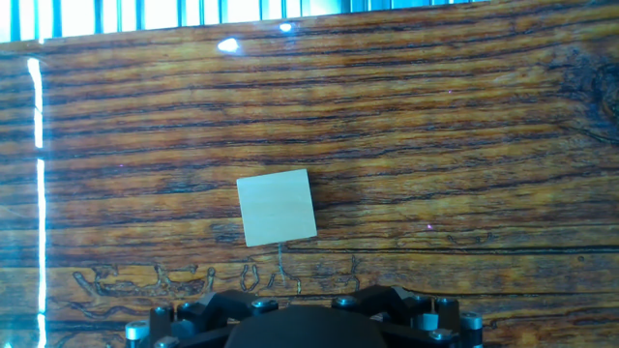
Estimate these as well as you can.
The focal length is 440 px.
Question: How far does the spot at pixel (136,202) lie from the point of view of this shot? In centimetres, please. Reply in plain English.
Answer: The spot at pixel (136,202) sits about 42.1 cm away.

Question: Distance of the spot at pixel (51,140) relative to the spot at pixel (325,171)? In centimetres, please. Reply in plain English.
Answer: They're about 26.3 cm apart.

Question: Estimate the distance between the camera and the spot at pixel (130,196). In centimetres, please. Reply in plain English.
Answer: 42.1 cm or so.

